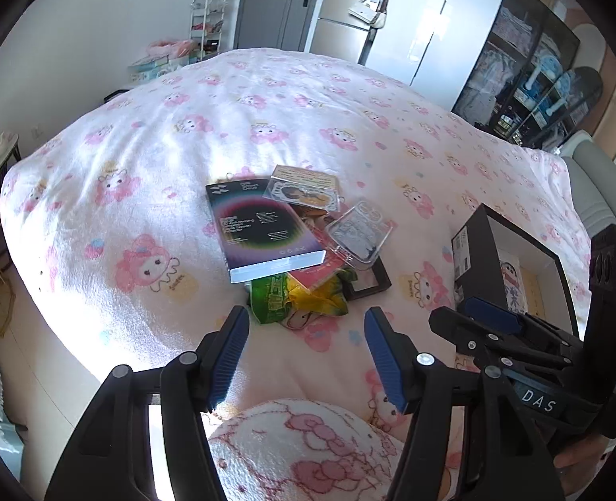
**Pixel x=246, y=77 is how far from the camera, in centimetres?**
I'd estimate 63.5 centimetres.

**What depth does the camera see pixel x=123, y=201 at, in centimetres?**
Roughly 27.1 centimetres.

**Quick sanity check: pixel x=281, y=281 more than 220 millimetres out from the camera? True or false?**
true

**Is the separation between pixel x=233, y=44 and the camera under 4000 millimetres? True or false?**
true

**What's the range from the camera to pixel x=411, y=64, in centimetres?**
135.4 centimetres from the camera.

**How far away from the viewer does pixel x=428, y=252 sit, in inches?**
It's about 15.2 inches away.

